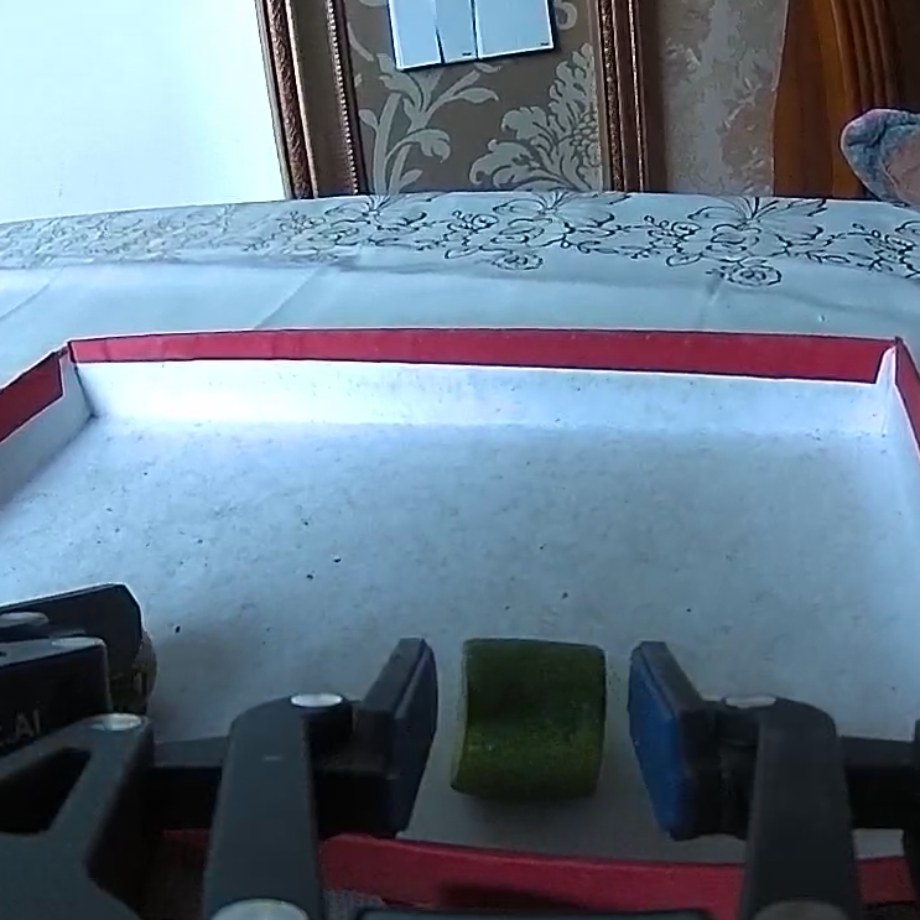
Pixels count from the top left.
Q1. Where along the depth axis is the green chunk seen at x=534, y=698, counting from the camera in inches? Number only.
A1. 6.7

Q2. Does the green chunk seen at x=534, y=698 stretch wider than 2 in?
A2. No.

